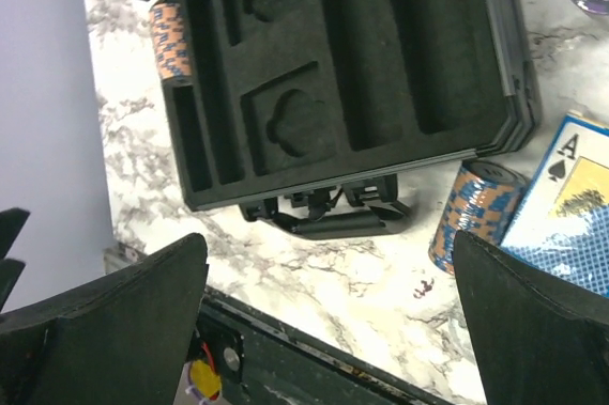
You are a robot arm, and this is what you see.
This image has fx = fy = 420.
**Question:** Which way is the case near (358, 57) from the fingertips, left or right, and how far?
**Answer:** 15 mm right or so.

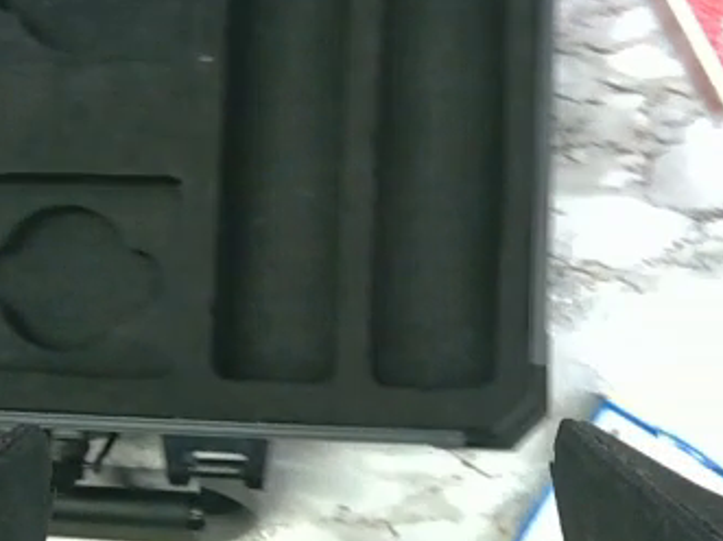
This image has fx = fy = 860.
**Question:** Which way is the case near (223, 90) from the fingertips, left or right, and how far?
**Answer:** 30 mm left or so.

